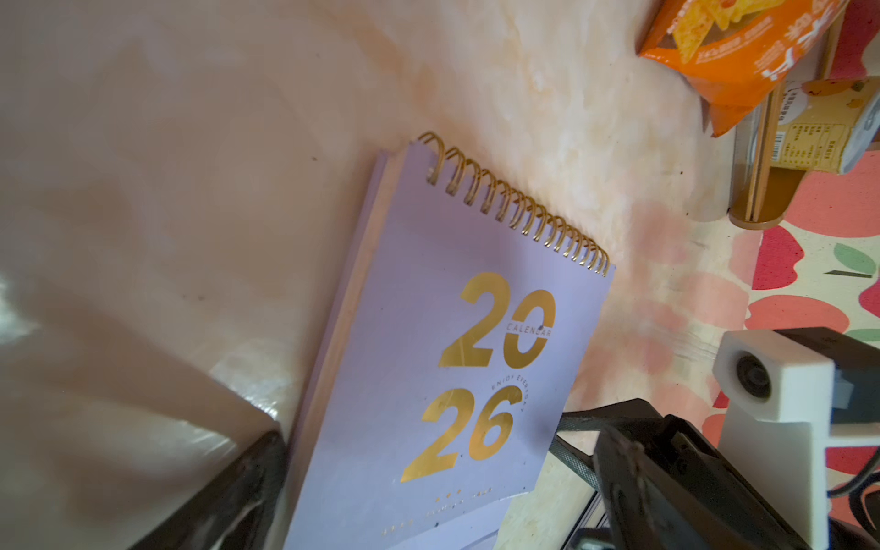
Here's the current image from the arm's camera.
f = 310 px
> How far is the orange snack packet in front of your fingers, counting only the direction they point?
4.7 inches
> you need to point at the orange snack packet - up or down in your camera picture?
Up
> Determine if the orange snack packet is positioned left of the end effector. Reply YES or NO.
NO
